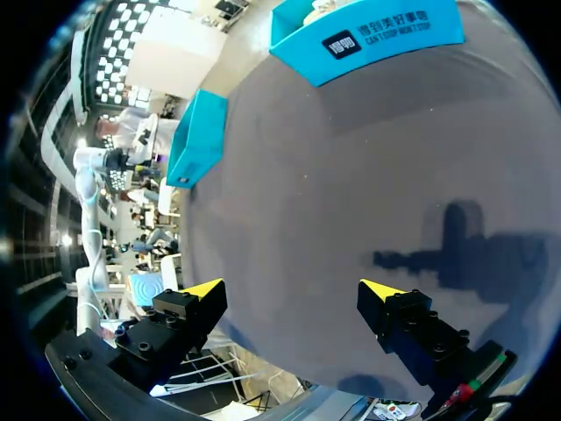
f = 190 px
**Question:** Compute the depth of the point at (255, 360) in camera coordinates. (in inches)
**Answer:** 68.4 in.

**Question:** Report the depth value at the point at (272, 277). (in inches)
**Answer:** Close to 15.3 in.

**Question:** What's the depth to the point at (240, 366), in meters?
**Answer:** Estimated at 1.970 m.

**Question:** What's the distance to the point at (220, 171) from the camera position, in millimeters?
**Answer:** Around 592 mm.

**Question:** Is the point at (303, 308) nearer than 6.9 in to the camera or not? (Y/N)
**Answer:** N

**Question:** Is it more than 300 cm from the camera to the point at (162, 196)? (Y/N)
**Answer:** N

